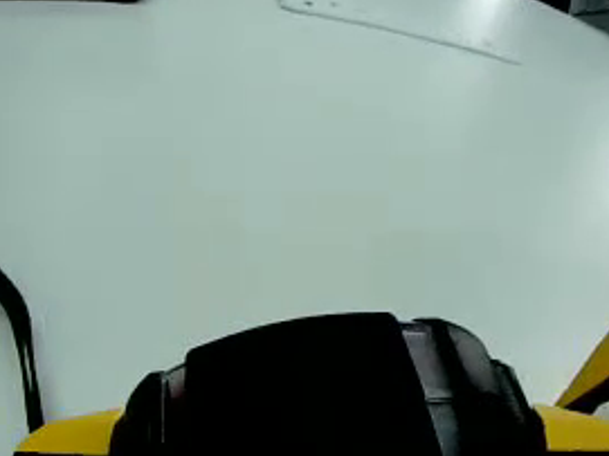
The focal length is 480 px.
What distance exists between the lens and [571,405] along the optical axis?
159 mm

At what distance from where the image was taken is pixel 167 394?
3.18 inches

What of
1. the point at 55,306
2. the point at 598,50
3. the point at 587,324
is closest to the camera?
the point at 55,306

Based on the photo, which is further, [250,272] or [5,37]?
[5,37]

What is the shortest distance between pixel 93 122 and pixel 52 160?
3.9 cm

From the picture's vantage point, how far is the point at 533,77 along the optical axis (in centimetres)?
51.6

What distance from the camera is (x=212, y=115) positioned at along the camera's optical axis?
0.276 m

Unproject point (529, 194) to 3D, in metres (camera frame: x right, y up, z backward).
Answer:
(0.155, 0.022, -0.304)

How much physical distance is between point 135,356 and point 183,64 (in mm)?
223

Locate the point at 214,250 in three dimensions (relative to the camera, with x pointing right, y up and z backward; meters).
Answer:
(-0.039, -0.010, -0.203)

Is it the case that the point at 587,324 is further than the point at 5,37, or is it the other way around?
the point at 5,37

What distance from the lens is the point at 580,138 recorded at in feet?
1.361

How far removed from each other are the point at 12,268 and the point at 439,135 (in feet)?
0.927

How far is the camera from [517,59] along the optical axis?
0.557 m

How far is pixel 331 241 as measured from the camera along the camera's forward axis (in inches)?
8.81

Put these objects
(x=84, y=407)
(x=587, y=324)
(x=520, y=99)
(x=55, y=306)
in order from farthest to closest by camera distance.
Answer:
(x=520, y=99)
(x=587, y=324)
(x=55, y=306)
(x=84, y=407)

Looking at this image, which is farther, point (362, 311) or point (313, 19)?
point (313, 19)

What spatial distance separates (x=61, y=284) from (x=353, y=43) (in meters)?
0.350

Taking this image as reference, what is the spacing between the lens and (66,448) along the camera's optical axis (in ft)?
0.267

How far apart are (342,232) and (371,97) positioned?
0.155m

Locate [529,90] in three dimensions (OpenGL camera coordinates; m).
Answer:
(0.249, 0.152, -0.472)

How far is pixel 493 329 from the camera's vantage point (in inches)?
8.12

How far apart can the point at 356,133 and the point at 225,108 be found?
8.5 cm
